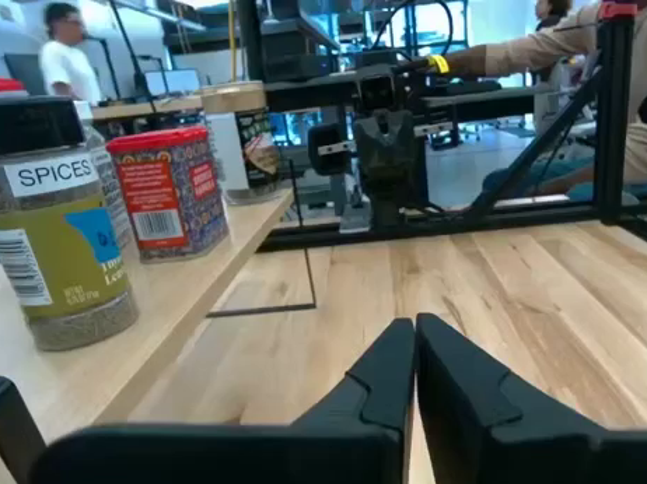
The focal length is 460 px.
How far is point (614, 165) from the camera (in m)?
0.73
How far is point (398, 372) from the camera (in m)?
0.07
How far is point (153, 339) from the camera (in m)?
0.21
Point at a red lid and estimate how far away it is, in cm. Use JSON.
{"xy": [151, 140], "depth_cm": 28.3}
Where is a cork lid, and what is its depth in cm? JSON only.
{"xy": [238, 97], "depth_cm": 43.2}
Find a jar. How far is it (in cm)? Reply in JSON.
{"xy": [14, 134], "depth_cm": 18.2}
